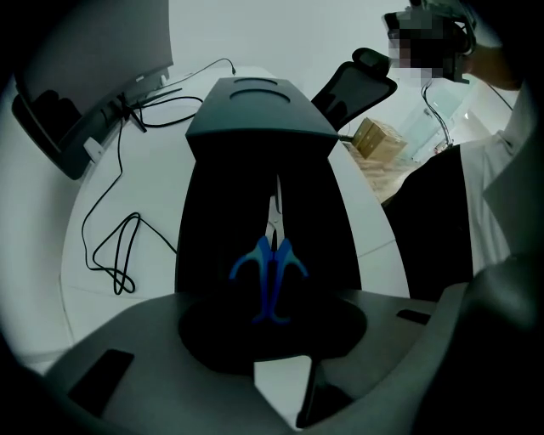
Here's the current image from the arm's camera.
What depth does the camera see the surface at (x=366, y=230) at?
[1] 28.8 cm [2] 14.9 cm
2
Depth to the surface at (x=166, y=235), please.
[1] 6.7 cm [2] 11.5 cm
2
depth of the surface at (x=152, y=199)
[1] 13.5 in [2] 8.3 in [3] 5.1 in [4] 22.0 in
3
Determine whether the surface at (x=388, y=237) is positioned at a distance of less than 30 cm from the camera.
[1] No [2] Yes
2
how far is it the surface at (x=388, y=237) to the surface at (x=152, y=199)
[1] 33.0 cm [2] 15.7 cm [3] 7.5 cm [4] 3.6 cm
1
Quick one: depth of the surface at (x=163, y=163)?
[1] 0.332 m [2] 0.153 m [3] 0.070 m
2
